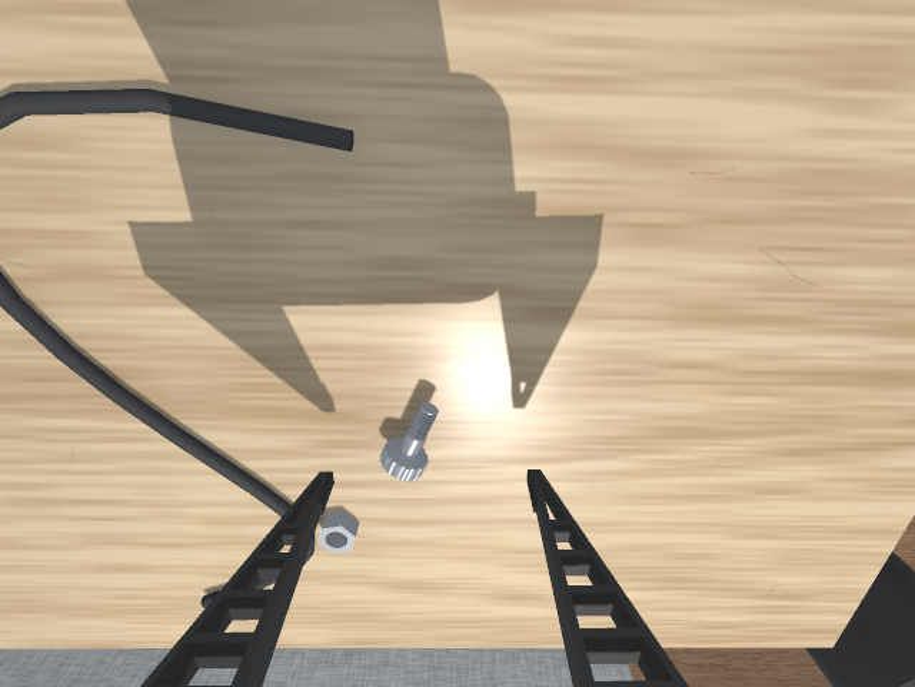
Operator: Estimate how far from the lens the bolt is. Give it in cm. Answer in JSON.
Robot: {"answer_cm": 17.1}
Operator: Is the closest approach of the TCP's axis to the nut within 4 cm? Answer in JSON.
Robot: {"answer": false}
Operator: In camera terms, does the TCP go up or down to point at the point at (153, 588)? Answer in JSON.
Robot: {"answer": "down"}
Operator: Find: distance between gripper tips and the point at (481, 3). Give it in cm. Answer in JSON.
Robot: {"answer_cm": 15.2}
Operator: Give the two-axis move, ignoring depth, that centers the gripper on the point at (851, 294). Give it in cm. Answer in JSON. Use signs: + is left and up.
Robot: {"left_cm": -15.9, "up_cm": 6.1}
